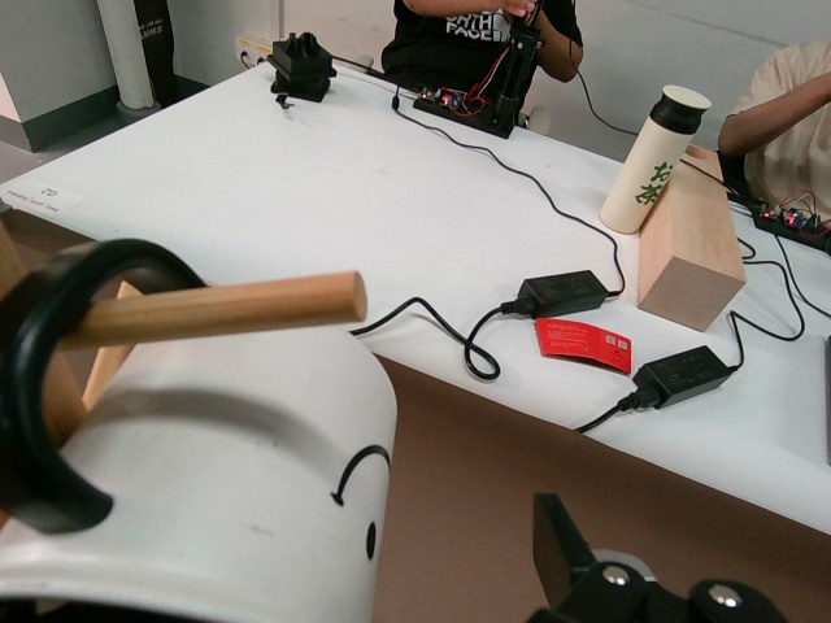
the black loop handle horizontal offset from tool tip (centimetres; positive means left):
5.6
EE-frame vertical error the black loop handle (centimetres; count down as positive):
-3.8
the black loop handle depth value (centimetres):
8.8
